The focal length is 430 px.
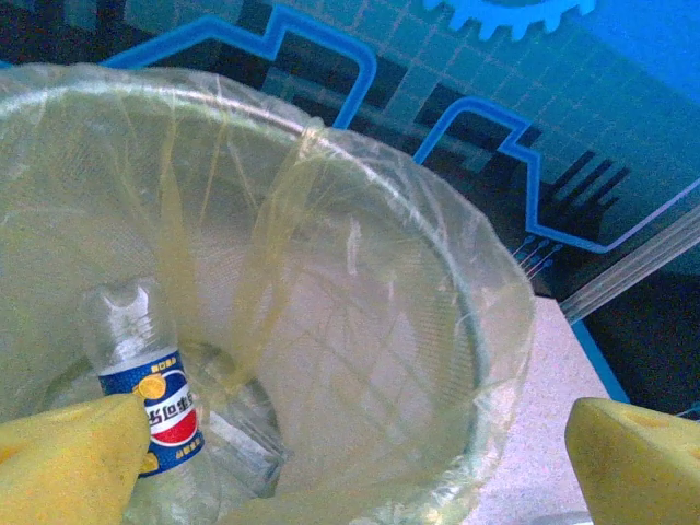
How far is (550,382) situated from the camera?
703 millimetres

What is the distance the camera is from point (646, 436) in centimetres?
7.0

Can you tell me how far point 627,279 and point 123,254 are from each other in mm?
868

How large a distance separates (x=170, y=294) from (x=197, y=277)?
1.02 inches

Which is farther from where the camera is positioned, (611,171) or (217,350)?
(611,171)

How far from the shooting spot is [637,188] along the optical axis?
662 millimetres

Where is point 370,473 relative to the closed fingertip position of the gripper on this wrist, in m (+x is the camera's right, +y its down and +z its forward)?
(0.010, 0.083, 0.142)

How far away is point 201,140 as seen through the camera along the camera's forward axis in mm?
272

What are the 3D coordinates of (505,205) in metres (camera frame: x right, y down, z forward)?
(0.234, -0.085, 0.638)

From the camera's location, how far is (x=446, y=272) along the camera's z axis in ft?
0.838

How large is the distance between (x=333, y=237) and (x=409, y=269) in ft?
0.220

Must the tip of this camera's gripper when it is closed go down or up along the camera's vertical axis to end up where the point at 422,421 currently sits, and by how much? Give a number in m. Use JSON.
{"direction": "down", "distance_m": 0.051}

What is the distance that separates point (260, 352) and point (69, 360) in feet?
0.512

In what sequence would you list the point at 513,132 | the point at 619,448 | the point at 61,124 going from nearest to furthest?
the point at 619,448
the point at 61,124
the point at 513,132

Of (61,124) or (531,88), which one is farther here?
(531,88)

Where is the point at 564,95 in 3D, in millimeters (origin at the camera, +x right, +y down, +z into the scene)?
(258, -199, 506)

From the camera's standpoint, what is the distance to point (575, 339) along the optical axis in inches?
32.48

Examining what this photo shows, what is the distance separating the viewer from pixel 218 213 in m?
0.317

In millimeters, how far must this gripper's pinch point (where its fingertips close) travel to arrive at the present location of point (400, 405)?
171

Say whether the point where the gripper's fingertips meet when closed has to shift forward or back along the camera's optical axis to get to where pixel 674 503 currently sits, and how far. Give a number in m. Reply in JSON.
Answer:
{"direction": "back", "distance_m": 0.029}

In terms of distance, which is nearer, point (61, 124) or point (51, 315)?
point (61, 124)

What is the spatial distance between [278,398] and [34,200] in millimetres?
267

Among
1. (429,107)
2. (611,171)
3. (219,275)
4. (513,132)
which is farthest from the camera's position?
(611,171)

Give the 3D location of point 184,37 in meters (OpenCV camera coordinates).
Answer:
(-0.150, -0.203, 0.381)

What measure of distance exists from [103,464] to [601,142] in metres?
0.660

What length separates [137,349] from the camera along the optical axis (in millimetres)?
298

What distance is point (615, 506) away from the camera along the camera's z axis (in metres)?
0.078
